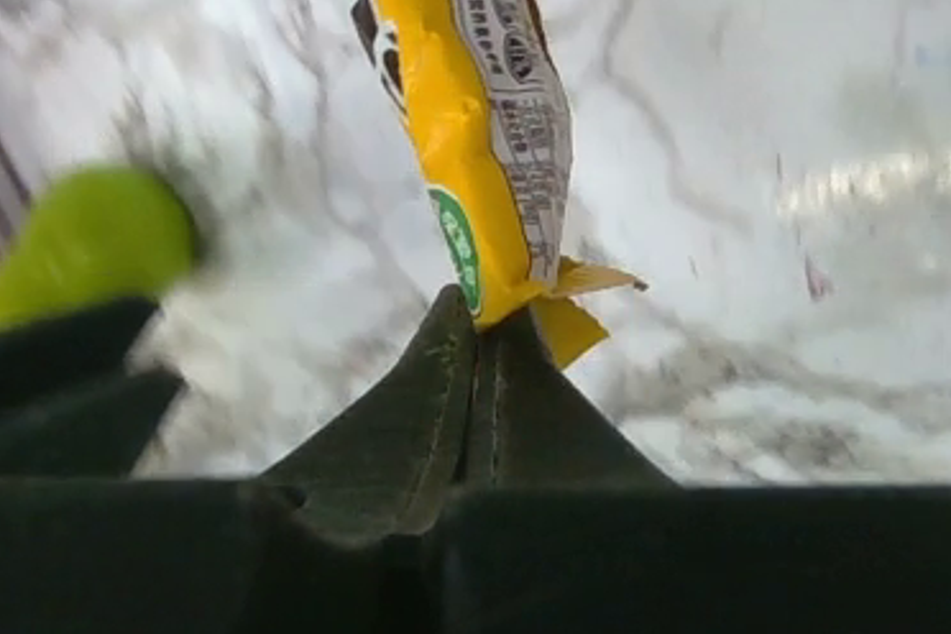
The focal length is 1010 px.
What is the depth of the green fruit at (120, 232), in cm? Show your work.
Actual size ≈ 7.6 cm
Opposite edges: (6, 256), (191, 218)
Size in the image = √((191 − 6)² + (256 − 218)²) = 189 px
Depth = focal length × actual size ÷ size in the image = 1010 × 7.6 ÷ 189 = 40.6 cm
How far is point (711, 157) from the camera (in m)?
0.25
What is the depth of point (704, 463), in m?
0.29
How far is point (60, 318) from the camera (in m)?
0.30
